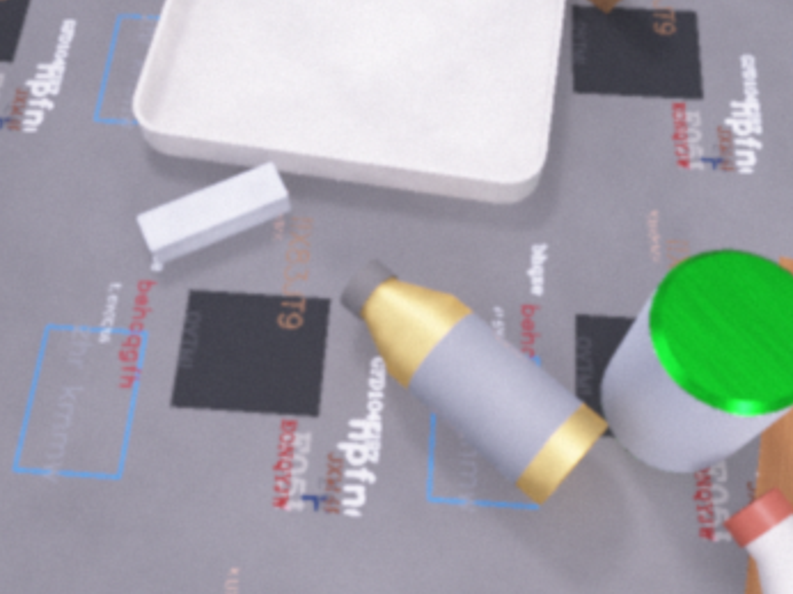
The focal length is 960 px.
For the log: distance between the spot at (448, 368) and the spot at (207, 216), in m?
0.163

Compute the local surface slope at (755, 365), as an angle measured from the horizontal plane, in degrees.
0

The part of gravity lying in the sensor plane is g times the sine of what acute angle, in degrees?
23

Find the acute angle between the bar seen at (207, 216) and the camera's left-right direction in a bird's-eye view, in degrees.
26

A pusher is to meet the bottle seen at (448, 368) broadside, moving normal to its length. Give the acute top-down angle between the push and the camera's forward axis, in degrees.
43

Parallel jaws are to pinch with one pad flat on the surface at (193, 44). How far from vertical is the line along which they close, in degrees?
0

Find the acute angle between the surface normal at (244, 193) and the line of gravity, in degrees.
0

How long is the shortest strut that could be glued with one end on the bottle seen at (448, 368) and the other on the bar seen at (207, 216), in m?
0.068

